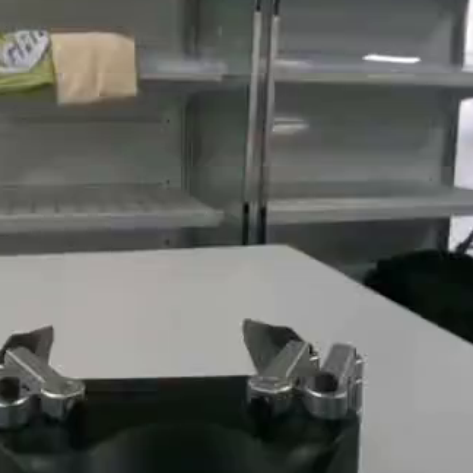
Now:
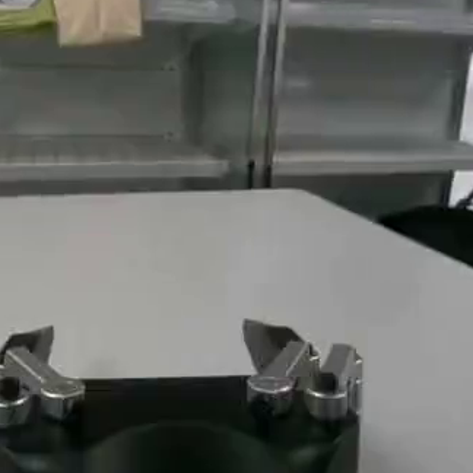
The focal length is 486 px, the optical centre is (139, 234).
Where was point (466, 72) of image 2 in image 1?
[456, 120]
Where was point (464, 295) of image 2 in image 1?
[433, 359]
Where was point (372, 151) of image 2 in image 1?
[367, 197]
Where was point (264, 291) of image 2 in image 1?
[240, 356]
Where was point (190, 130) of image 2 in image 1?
[187, 178]
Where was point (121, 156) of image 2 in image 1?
[120, 207]
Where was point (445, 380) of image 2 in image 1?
[402, 450]
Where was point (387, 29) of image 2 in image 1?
[374, 83]
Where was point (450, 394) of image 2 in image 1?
[404, 465]
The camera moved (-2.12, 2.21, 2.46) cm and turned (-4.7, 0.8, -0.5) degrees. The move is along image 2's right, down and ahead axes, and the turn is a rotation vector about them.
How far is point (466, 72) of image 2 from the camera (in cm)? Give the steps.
Match in image 1: (456, 120)
Lens distortion: small
With the camera's turn undone = (456, 120) rotated by (4.7, -0.8, 0.5) degrees = (455, 81)
Disparity in x = 455 - 466 = -11 px
Pixels from centre = 455 - 139 = 316 px
Depth = (focal length * move right - pixels from centre * move ahead) / disparity = (486 * (-2.12) - 316 * 2.46) / (-11) = (-1030.32 - 777.36) / (-11) = -1807.68 / (-11) = 164.3 cm
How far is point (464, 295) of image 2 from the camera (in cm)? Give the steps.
Match in image 1: (433, 359)
Lens distortion: small
With the camera's turn undone = (433, 359) rotated by (4.7, -0.8, 0.5) degrees = (418, 319)
Disparity in x = 418 - 464 = -46 px
Pixels from centre = 418 - 139 = 279 px
Depth = (focal length * move right - pixels from centre * move ahead) / disparity = (486 * (-2.12) - 279 * 2.46) / (-46) = (-1030.32 - 686.34) / (-46) = -1716.66 / (-46) = 37.3 cm
